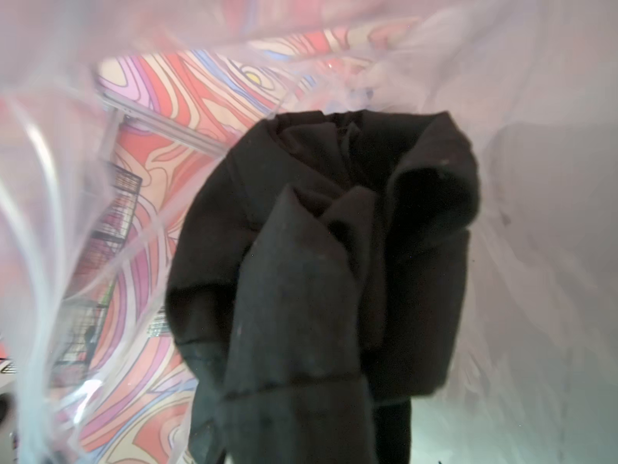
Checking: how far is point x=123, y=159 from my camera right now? approx. 58.8 centimetres
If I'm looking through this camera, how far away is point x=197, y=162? approx. 69.9 centimetres
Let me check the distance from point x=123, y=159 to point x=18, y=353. approx. 42.1 centimetres
